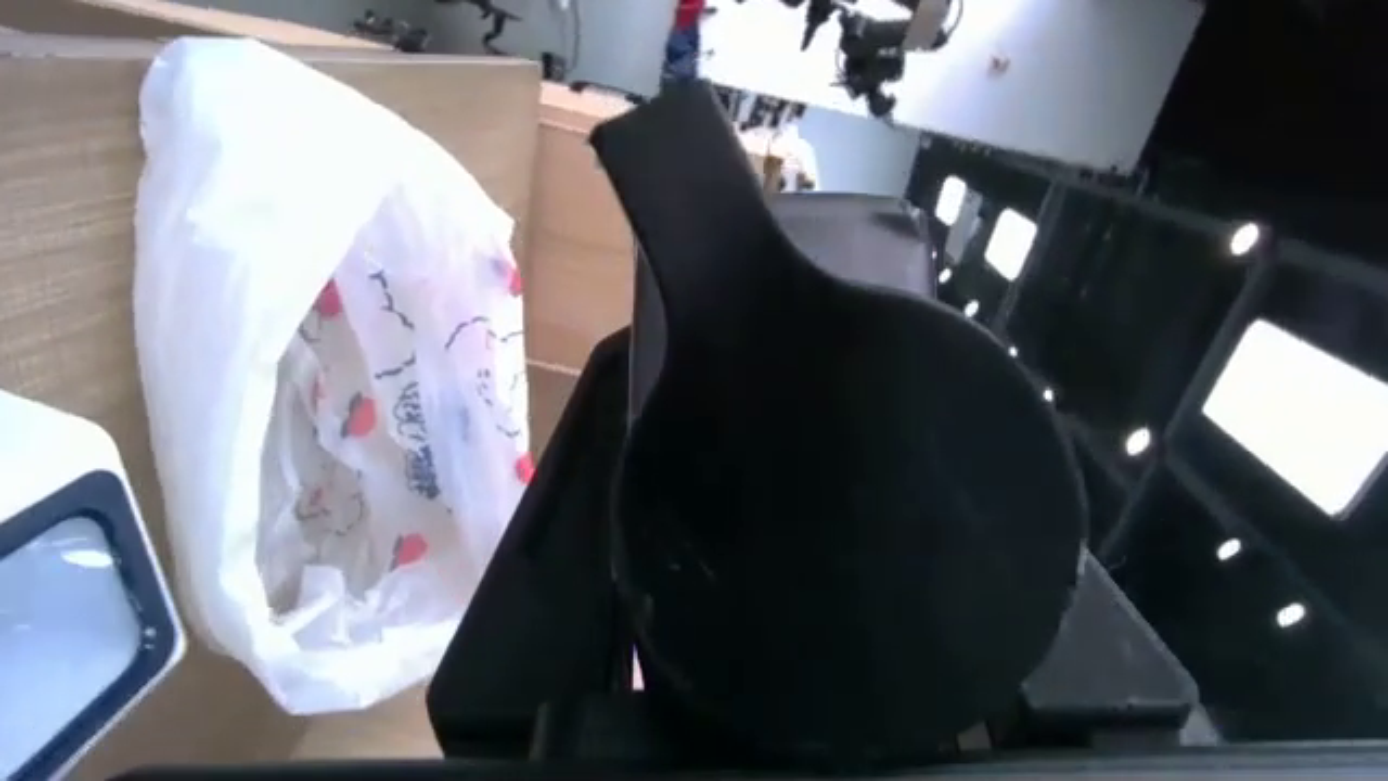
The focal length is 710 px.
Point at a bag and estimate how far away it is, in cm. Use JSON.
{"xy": [330, 343], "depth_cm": 40.2}
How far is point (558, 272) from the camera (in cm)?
78.2
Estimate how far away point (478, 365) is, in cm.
40.9
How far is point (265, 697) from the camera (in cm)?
46.9
